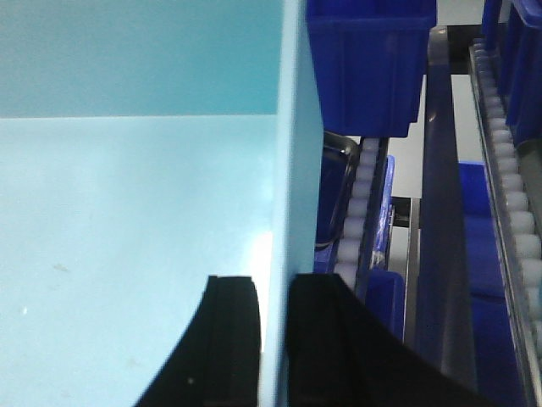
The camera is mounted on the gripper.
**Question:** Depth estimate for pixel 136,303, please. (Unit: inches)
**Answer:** Approximately 8.3 inches.

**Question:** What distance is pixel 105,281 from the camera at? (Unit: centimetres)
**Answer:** Approximately 21.9 centimetres.

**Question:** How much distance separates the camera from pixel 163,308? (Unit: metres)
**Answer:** The depth is 0.207 metres.

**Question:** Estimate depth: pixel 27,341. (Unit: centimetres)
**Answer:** 21.4 centimetres, roughly.

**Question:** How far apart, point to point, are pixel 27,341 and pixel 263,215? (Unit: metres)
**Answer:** Close to 0.135 metres.

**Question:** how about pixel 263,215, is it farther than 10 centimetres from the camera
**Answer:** yep

